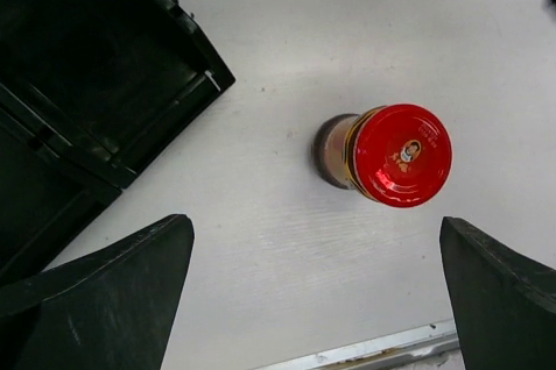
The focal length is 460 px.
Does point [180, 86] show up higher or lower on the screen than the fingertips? higher
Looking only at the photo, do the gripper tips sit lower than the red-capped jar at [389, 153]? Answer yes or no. yes
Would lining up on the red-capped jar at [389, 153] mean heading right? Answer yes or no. yes
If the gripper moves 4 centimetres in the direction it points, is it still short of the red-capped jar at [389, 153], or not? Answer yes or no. yes
